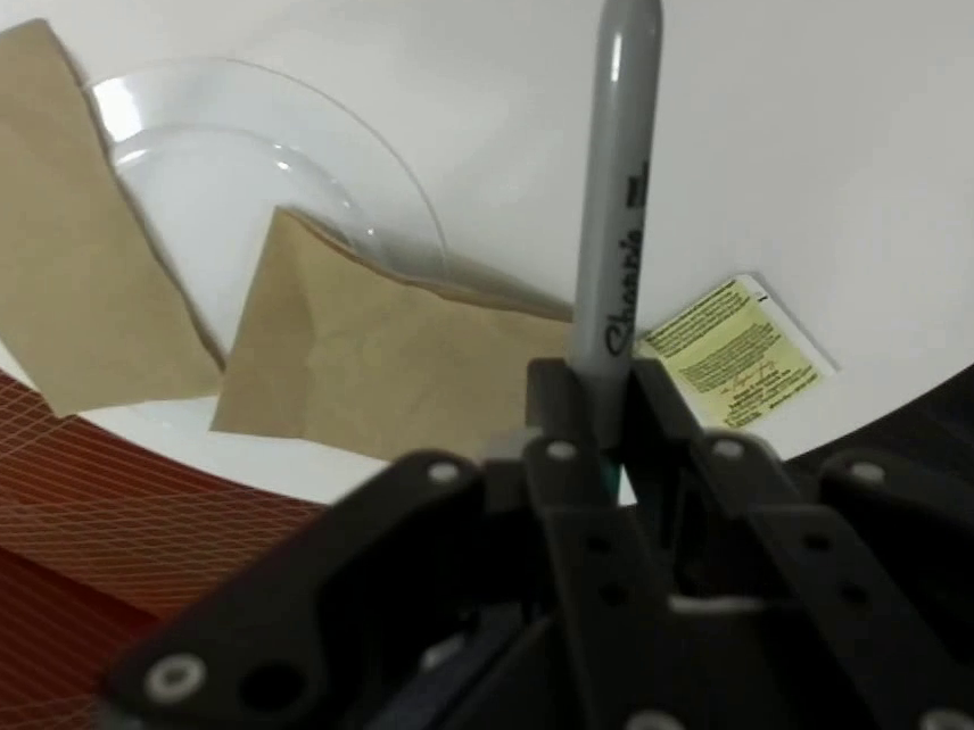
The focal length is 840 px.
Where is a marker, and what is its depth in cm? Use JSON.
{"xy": [622, 139], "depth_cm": 14.0}
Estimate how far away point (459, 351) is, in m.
0.347
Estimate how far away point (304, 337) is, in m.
0.353
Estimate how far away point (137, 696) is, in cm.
8.0
